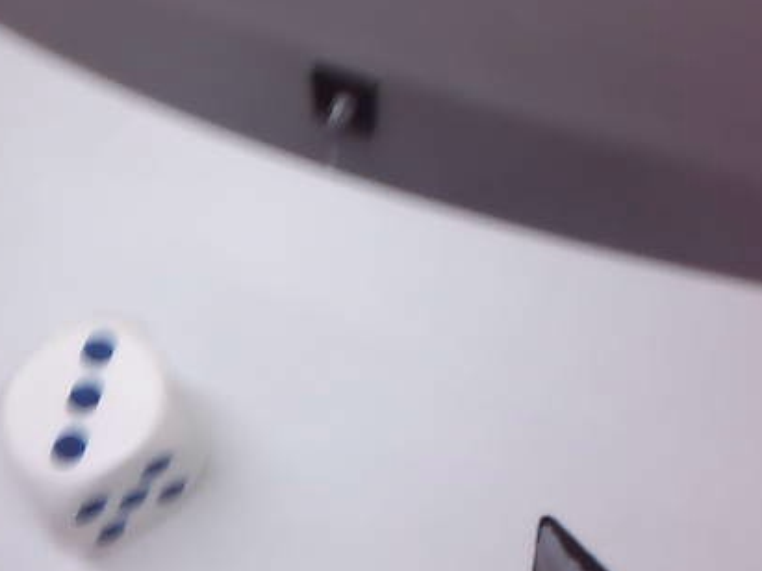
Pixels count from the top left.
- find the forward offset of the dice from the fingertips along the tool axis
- 0.212 m
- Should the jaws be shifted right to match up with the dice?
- No
